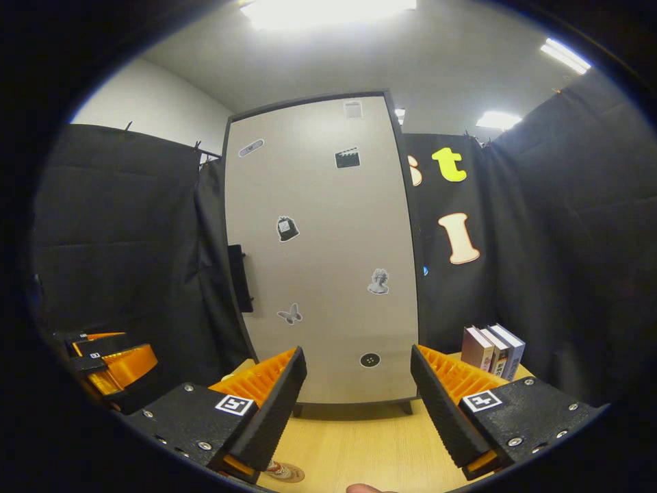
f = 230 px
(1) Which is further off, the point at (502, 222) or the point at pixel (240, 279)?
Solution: point at (502, 222)
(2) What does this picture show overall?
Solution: A wide-angle view shows a tall pale panel with a dark frame and several stickers, surrounded by black curtains with decorative letters, some upright books to the right, and black-and-orange gripper fingers in the foreground.
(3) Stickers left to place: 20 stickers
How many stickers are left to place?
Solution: 20 stickers
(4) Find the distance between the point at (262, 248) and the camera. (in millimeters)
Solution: 420
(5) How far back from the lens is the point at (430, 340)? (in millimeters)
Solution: 869
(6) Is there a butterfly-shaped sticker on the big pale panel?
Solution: Yes, a grey butterfly sticker is on the lower part of the pale panel.
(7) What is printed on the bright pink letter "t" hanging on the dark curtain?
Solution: The letter "t" on the dark curtain is yellow-green, not pink, and nothing can be seen printed on it.
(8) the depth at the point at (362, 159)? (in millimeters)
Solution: 381
